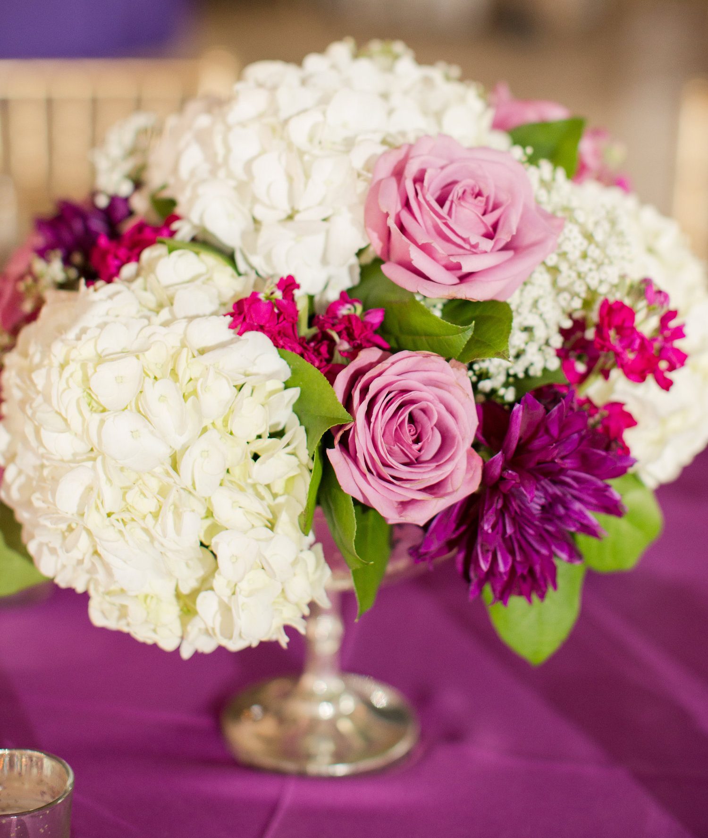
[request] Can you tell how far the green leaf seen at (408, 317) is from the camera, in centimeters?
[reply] That's 55.4 centimeters.
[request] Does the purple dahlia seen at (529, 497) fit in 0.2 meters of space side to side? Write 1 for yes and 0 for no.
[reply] 1
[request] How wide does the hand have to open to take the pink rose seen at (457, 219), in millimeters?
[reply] About 80 millimeters across.
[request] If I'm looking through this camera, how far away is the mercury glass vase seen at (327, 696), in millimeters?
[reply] About 677 millimeters from the camera.
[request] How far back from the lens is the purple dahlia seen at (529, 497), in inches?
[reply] 21.0 inches or so.
